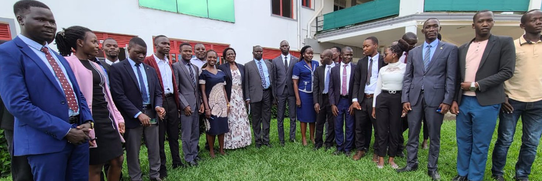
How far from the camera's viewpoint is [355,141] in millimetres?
4517

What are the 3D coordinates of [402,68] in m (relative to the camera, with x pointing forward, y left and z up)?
(3.33, -1.74, 0.29)

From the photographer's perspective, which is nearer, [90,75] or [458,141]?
[90,75]

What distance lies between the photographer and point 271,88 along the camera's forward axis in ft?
15.8

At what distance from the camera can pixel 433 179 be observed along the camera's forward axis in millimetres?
3153

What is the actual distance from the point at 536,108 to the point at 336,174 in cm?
235

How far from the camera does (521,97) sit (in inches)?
110

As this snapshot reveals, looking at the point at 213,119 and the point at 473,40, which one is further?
the point at 213,119

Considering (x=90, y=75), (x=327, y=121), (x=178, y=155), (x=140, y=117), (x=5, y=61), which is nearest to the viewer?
(x=5, y=61)

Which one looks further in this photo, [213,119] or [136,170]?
[213,119]

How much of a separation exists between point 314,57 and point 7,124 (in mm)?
10582

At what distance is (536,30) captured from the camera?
275cm

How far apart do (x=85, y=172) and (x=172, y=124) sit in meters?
1.49

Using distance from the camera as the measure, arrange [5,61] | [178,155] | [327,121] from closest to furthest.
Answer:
[5,61]
[178,155]
[327,121]

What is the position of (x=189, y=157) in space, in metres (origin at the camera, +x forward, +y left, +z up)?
(3.93, 1.28, -1.04)

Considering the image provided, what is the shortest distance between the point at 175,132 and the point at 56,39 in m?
1.77

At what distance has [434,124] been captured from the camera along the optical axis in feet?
10.0

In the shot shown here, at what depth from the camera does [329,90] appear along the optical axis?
417cm

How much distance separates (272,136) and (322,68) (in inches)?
82.6

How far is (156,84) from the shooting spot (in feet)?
10.3

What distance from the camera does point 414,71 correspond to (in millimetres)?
3147

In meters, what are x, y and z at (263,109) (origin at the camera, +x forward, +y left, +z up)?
(4.76, 0.13, -0.35)

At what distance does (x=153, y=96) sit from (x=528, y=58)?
4.30m
